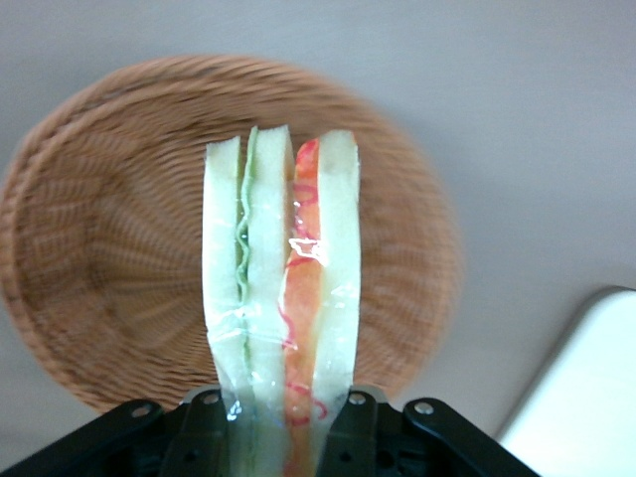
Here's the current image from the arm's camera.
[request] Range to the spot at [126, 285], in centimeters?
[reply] 28.4 centimeters
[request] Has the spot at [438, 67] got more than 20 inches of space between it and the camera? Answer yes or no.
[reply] No
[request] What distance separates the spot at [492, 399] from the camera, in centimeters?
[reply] 38.7 centimeters
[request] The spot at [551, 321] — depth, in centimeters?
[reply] 35.1 centimeters
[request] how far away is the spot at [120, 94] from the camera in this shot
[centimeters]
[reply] 19.3 centimeters
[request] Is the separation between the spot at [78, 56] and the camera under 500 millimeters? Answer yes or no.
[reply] Yes
